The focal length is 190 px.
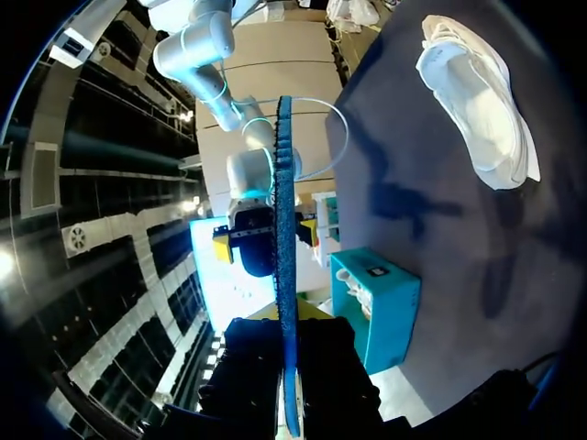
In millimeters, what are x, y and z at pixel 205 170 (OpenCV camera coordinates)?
(-1004, -627, 2056)

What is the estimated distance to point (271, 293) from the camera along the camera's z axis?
153.7 centimetres

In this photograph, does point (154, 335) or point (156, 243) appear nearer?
point (154, 335)

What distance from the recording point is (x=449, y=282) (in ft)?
0.90

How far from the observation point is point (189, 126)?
19.320 ft

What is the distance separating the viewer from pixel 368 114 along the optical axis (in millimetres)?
505

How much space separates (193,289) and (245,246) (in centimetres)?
691.8

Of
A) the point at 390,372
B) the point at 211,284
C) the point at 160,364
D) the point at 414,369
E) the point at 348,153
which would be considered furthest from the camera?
the point at 160,364

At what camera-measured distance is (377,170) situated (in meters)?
0.54

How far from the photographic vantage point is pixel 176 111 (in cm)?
504.2

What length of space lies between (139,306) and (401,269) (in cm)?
524.4

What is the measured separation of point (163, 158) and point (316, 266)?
5208mm

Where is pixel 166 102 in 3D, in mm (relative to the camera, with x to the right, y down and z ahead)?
(-4109, -4017, 4423)

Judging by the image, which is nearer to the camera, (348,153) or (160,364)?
(348,153)

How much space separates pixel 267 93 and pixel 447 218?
227.2 centimetres

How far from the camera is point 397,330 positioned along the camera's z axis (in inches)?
15.12

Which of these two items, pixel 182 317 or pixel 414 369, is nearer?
pixel 414 369

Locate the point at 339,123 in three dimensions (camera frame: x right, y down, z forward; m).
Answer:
(0.211, -0.445, 0.752)

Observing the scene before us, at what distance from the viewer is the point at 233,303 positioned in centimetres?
152.5

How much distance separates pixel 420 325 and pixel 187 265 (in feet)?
22.18

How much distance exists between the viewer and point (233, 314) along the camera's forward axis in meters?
1.52

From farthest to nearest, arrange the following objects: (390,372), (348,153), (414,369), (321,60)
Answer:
(321,60) → (348,153) → (390,372) → (414,369)

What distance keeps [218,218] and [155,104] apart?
5581 millimetres
